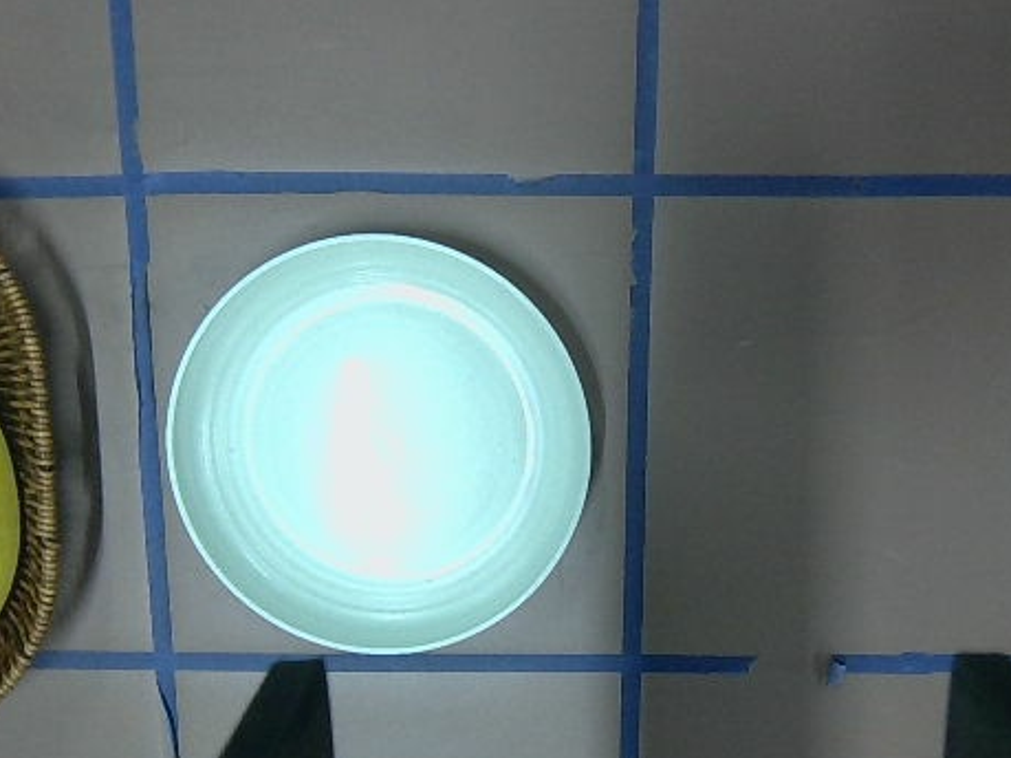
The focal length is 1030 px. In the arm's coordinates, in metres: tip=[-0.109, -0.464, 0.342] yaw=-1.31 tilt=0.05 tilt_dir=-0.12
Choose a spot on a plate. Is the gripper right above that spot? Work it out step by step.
Plate: pixel (377, 437)
Spot straight below the gripper: (591, 400)
Gap right in the image ≈ -0.103 m
Gap up in the image ≈ -0.015 m
Image right, in the arm's axes = (cos(yaw), sin(yaw)) = (cos(-1.31), sin(-1.31)) = (0.258, -0.966)
Image up, in the arm's axes = (-sin(yaw), cos(yaw)) = (0.966, 0.258)
Move = gap right · image right + gap up · image up = -0.103 · (0.258, -0.966) + (-0.015) · (0.966, 0.258) = (-0.041, 0.096) m
Target = tip + move = (-0.109, -0.464) + (-0.041, 0.096) = (-0.150, -0.368) m
Distance to move = √((-0.041)² + 0.096²) = 0.104 m
Lined up (within 0.02 m)? 0.104 ≥ 0.02, so no
